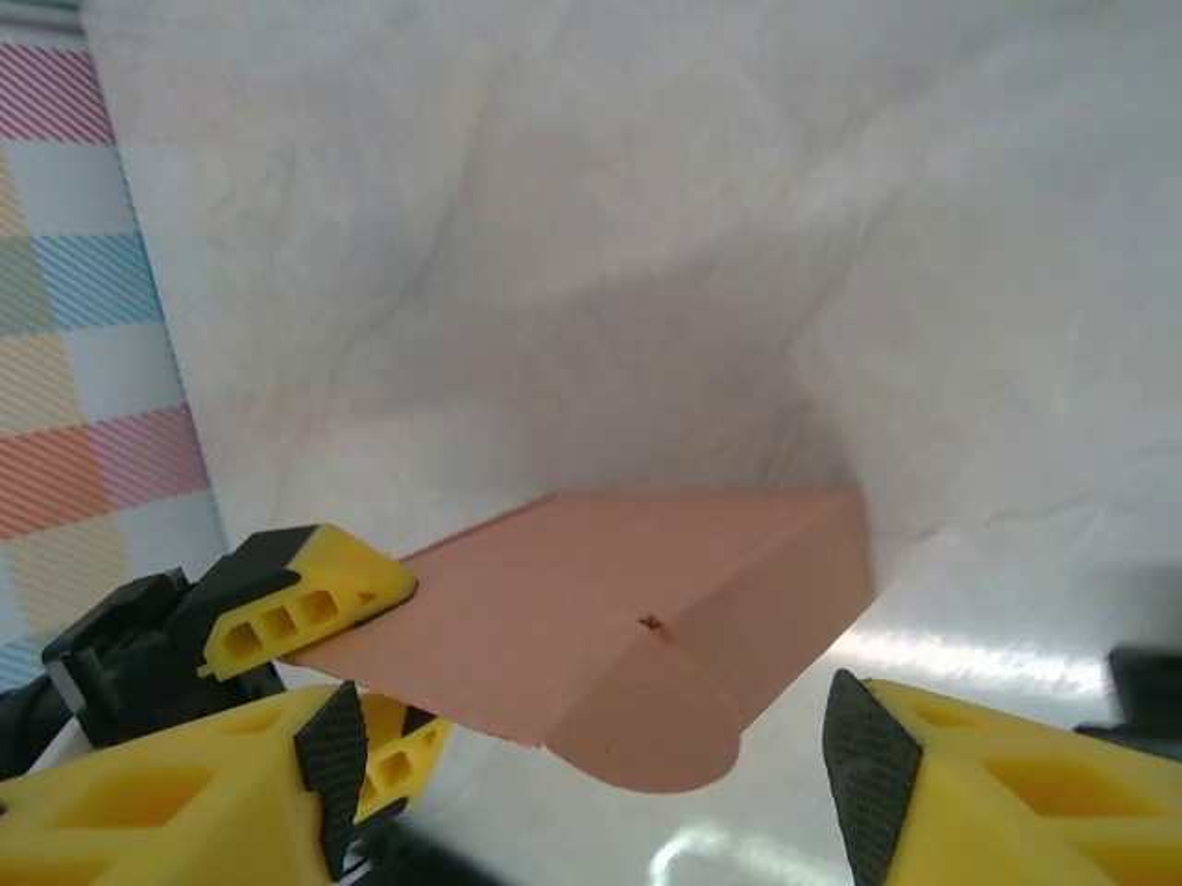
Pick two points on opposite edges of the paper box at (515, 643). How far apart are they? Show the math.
True span ≈ 15.7 cm
Endpoints: (314, 645), (833, 640)
Span in the image = √((833 - 314)² + (645 - 640)²) = 519 px
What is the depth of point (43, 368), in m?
0.657
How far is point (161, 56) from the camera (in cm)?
54.0
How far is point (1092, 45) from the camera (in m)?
0.167
